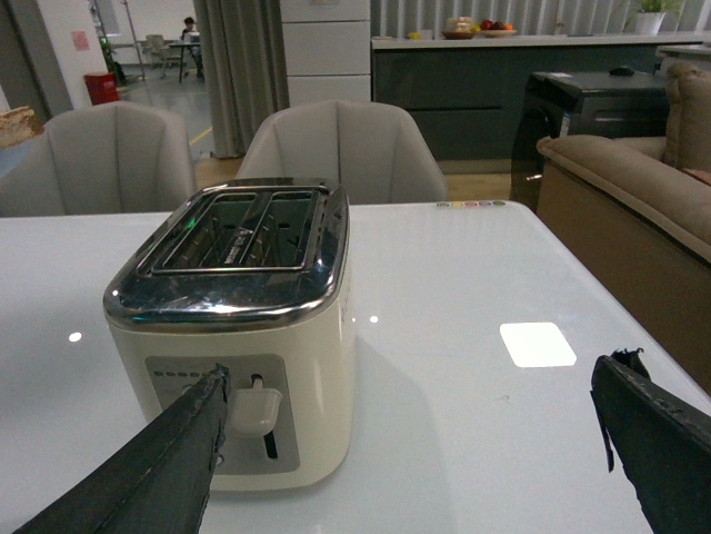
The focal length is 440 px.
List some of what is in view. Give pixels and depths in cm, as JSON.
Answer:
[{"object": "toaster", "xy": [238, 324], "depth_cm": 24.5}, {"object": "sofa", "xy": [621, 211], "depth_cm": 123.1}]

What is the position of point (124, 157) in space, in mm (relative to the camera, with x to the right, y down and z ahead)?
(-545, -270, 1031)

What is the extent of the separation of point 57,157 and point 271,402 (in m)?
1.08

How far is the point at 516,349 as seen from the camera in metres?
0.50

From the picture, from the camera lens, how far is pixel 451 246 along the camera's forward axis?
72.5 cm

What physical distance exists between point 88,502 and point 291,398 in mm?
214

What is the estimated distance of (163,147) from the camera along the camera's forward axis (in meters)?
1.00

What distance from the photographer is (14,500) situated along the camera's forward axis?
1.177 feet

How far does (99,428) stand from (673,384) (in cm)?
57.0

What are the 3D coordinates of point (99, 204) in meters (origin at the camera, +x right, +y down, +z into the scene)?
(-0.631, -0.167, 1.074)

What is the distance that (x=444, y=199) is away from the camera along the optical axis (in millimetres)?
949

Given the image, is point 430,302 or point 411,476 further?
point 430,302

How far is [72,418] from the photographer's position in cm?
42.8

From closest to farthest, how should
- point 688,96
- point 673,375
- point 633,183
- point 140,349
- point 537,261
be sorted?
point 140,349, point 673,375, point 537,261, point 633,183, point 688,96

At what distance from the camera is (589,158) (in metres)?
1.42

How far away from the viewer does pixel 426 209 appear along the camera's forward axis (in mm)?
852

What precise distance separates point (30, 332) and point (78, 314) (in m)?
0.06

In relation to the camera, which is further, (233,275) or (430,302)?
(430,302)
